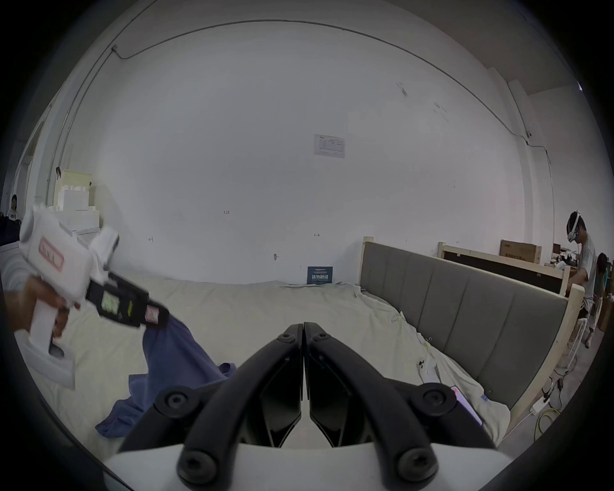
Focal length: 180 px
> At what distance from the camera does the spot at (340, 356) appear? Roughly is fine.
about 0.07 m
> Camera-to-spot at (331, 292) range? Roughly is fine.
about 1.04 m
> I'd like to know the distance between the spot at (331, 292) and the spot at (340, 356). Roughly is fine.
about 1.00 m
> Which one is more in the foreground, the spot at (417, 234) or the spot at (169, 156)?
the spot at (169, 156)
